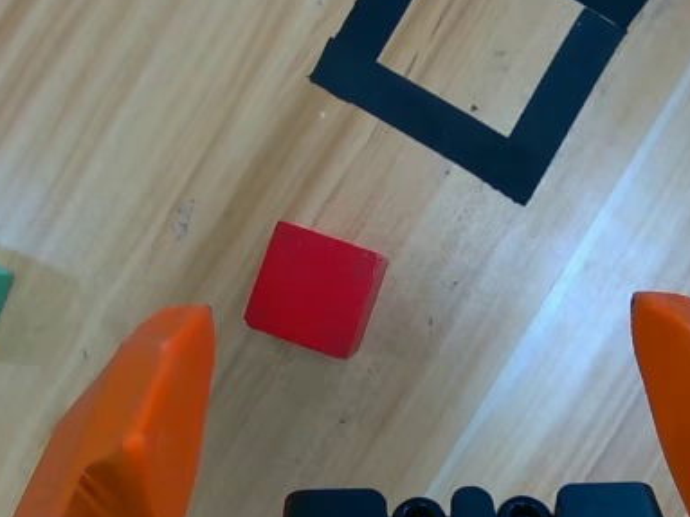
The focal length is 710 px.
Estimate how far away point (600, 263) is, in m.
0.285
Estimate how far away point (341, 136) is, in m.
0.293
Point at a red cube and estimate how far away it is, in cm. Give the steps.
Location: (316, 289)
Edge pixels: (259, 271), (371, 310)
Span in the image = √((371 - 259)² + (310 - 271)²) = 119 px
Physical span ≈ 4.3 cm
Distance from the camera = focal length × physical span / span in the image = 710 × 4.3 / 119 = 25.7 cm
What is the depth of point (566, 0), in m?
0.286
